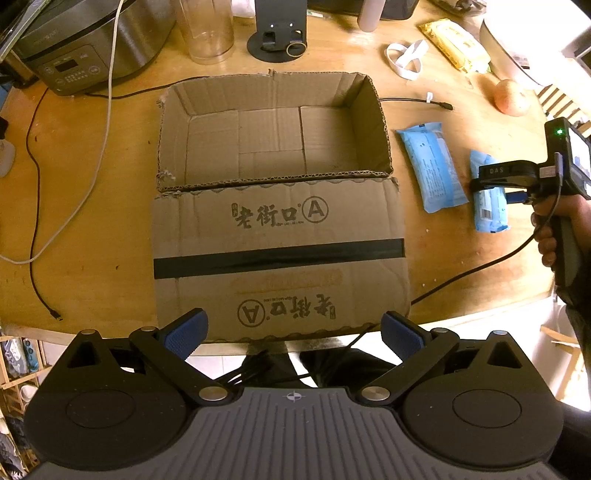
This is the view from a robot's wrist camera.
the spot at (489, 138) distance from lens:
35.8 cm.
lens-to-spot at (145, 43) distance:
25.8 cm.
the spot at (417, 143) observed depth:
31.8 cm.
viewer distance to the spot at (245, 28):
34.2 cm.
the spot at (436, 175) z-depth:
31.5 cm.
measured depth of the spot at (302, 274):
22.7 cm.
